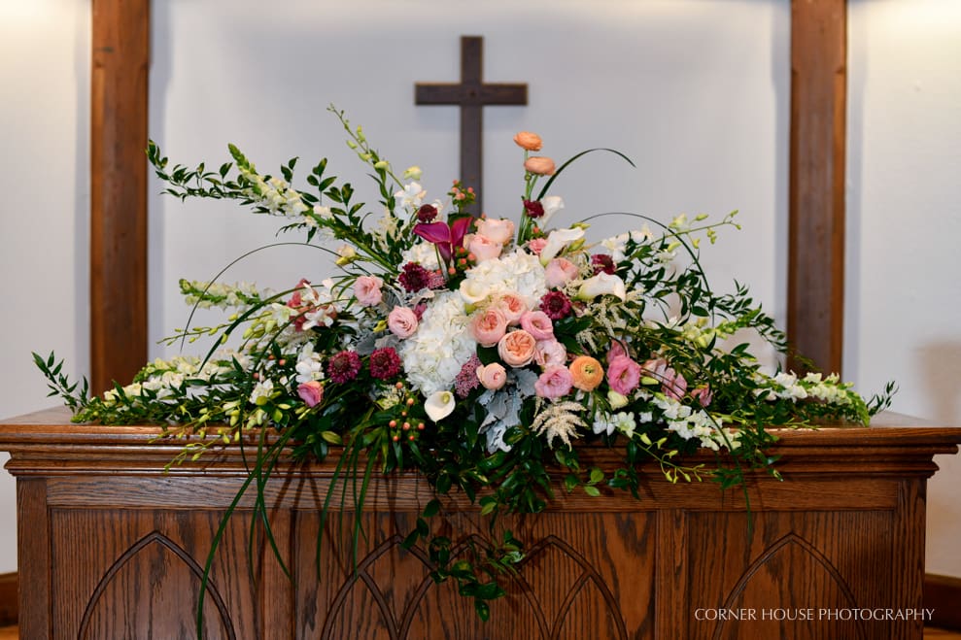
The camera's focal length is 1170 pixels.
Actual length of the floral arrangement, please. Measure in metres. Return JSON. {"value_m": 1.50}
How wide is the purple calla lily near [445, 235], so I know how far to open the claw? Measure in metres. Return JSON. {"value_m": 0.09}
length the white hydrangea near [438, 345] please
Measure in metres. Return JSON. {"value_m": 0.18}
Set the gripper width for the white astilbe plume near [559, 421]: how wide is it? Measure in metres. Return JSON. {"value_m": 0.08}
Could you estimate how far the white hydrangea near [438, 345] is from the camera? Measure in metres. Return JSON. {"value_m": 2.00}
Can you tell how far the floral arrangement is from the camera? Measure in metres. Return JSON. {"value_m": 2.01}
